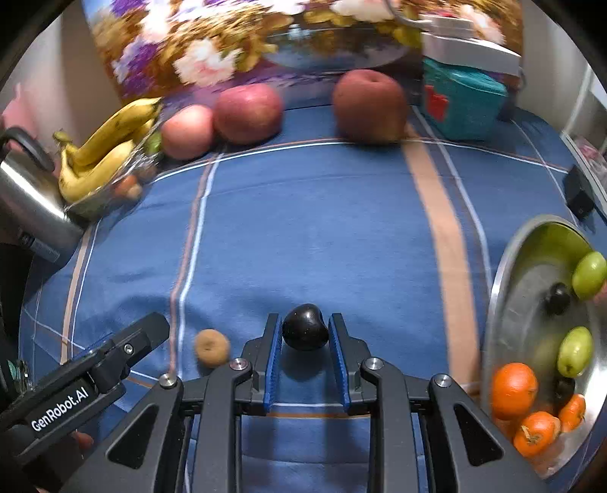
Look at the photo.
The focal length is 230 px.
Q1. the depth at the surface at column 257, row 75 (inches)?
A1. 8.3 in

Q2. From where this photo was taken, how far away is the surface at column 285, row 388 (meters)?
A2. 0.133 m

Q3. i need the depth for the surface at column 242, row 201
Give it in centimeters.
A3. 19.7 cm

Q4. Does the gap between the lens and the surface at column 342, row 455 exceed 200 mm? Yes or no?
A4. no

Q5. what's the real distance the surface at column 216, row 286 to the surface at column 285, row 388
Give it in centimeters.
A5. 9.1 cm

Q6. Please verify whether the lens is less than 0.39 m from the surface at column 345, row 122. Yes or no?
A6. yes

